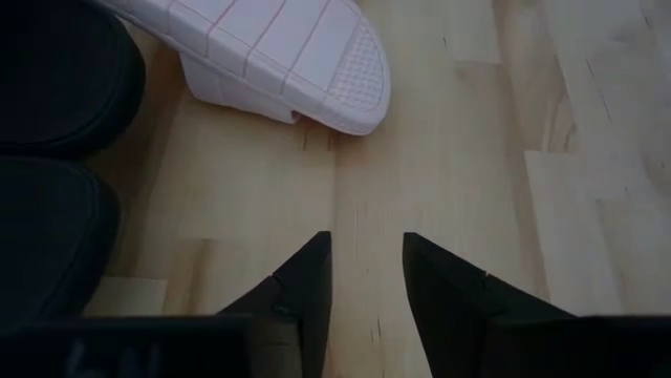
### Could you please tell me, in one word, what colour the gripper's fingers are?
Black

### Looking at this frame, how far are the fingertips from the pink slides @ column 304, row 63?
12.1 cm

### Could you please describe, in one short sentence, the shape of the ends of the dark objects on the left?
Their ends are rounded.

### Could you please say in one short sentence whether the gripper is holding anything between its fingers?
No, there is nothing between the gripper's fingers.

